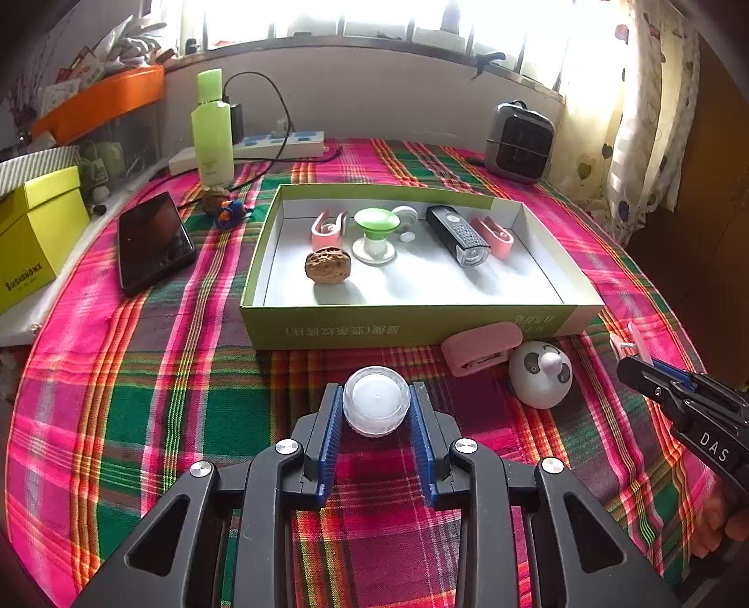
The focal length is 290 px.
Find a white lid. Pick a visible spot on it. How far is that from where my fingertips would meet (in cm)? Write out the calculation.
Where the fingertips would meet: at (373, 393), depth ≈ 13.1 cm
White lid: at (377, 406), depth ≈ 10.9 cm
Ahead = object depth − fingertip depth = 10.9 − 13.1 = -2.2 cm
Right of the fingertips ≈ 0.2 cm
Down from the fingertips ≈ 0.0 cm
Straight-line distance = √(ahead² + right² + down²) = √((-2.2)² + 0.2² + 0.0²) = 2.2 cm
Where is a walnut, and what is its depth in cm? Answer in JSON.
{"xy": [327, 265], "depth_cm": 17.5}
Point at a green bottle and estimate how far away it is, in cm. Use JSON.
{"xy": [211, 126], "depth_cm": 23.3}
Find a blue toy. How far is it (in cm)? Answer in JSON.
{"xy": [224, 206], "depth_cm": 22.9}
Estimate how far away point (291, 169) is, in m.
0.334
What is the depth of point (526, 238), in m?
0.254
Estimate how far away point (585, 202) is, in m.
0.583
